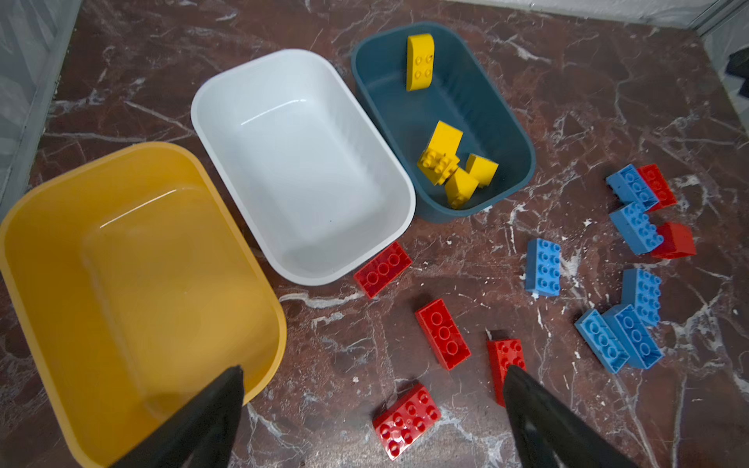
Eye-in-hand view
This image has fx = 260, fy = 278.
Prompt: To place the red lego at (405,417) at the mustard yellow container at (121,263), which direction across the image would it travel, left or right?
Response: left

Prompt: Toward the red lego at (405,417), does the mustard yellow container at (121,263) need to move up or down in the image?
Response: down

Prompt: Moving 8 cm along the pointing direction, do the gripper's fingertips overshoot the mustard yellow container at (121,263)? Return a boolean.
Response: false

